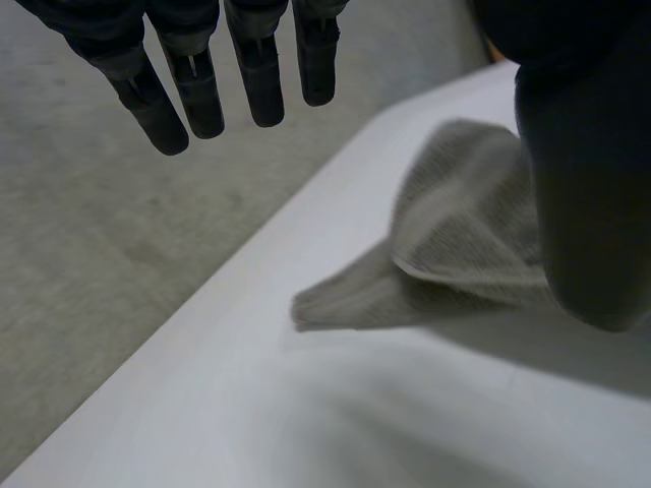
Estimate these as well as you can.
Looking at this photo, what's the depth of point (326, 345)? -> 33.4 centimeters
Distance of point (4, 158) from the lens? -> 50.7 centimeters
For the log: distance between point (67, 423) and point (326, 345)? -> 42.7 centimeters
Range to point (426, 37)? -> 106.7 centimeters
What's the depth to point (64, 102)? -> 54.9 centimeters
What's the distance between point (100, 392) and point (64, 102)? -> 40.7 centimeters
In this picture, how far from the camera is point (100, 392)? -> 54.9 centimeters
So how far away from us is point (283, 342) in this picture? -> 37.7 centimeters
